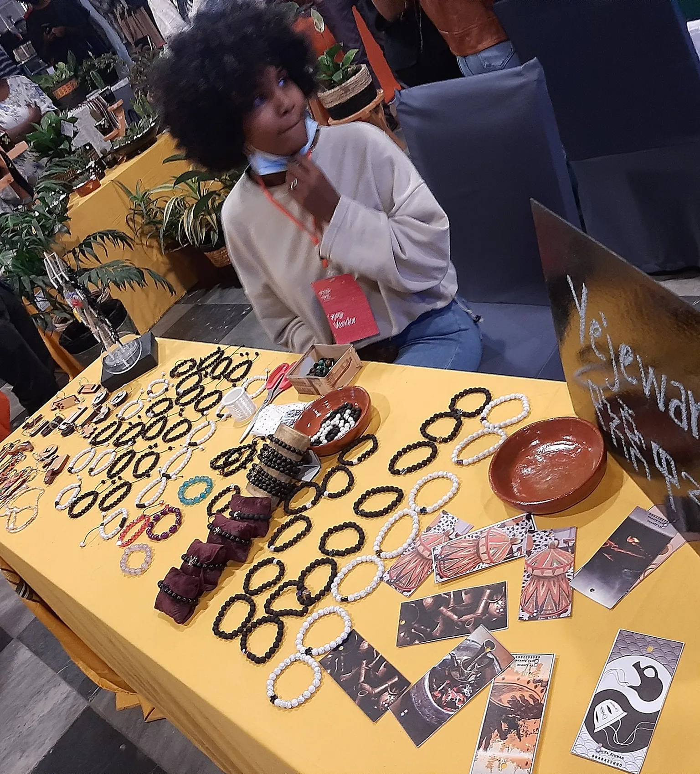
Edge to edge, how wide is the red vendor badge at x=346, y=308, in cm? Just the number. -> 7.5
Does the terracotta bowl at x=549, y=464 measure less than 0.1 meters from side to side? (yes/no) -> no
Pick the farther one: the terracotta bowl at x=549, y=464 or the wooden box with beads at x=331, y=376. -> wooden box with beads
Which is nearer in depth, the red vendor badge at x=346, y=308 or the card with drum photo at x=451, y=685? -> card with drum photo
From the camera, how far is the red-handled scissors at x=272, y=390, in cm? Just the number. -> 175.4
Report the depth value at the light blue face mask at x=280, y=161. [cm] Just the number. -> 170.6
